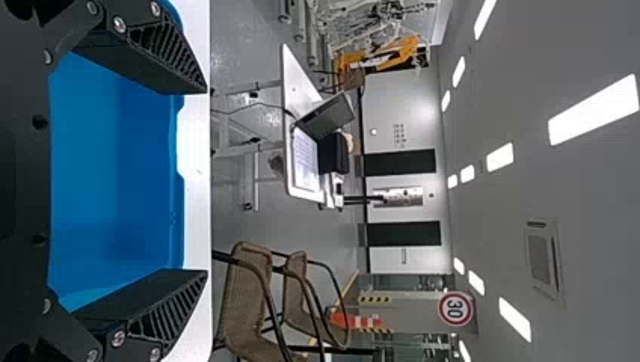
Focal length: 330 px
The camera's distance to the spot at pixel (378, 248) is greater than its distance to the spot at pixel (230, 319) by 27 feet.
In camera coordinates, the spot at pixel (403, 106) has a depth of 30 feet.
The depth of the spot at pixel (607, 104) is 8 feet.
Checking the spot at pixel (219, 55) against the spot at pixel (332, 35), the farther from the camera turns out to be the spot at pixel (332, 35).
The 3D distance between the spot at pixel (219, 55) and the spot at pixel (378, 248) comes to 27 feet.
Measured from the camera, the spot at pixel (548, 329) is 12 feet away.
